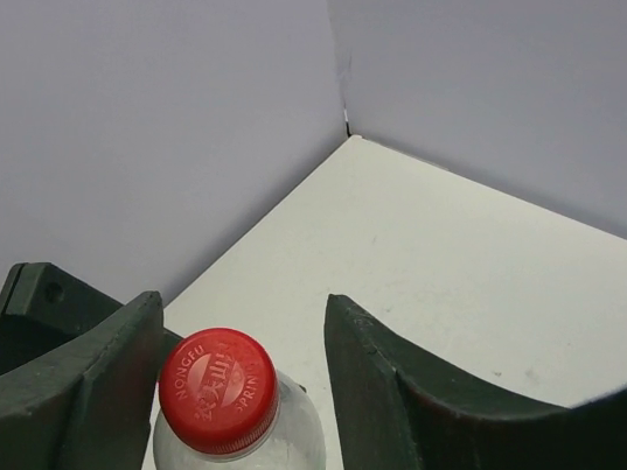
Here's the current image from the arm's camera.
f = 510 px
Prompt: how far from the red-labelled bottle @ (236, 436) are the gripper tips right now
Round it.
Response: Roughly 4cm

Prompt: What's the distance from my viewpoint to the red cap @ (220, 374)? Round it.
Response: Roughly 13cm

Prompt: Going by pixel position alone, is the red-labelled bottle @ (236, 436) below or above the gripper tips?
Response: Below

